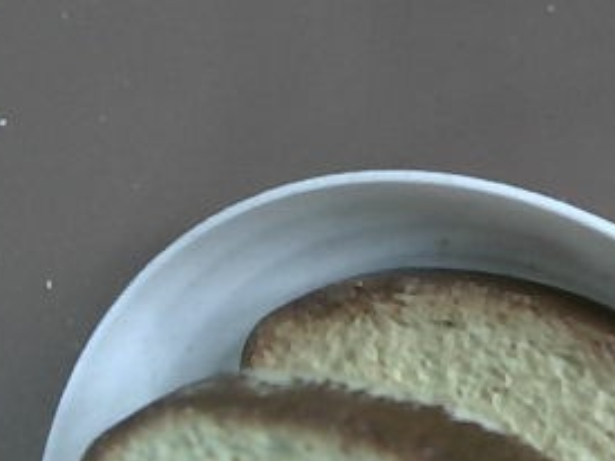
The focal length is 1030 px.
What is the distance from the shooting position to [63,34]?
270mm

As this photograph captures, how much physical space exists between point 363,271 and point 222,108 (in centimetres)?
5.7

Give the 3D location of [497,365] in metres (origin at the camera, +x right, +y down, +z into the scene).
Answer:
(0.035, 0.025, 0.191)

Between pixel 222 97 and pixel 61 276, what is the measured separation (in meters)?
0.071

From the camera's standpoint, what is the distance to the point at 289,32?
232 mm

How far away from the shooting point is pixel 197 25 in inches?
9.69

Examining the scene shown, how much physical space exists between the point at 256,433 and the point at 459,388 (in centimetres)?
4.3

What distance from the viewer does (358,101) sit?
0.225 metres

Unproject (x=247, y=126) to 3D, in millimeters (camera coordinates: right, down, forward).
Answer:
(-14, -24, 242)

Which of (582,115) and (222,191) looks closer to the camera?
(582,115)

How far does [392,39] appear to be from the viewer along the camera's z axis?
0.715ft

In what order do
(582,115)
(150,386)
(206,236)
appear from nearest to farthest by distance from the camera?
(582,115), (206,236), (150,386)

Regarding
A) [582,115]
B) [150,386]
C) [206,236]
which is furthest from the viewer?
[150,386]

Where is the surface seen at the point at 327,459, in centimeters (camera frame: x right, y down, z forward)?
(0.3, 3.6, 16.8)

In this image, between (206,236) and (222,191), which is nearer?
(206,236)

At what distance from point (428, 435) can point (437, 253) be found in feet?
0.167

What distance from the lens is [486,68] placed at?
0.207m

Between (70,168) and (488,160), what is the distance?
118 millimetres

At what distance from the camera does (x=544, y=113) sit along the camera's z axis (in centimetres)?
20.1

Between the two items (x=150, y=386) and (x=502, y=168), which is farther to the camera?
(x=150, y=386)

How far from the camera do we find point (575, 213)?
6.69 inches

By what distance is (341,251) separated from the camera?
21.7 cm

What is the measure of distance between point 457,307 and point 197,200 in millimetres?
83
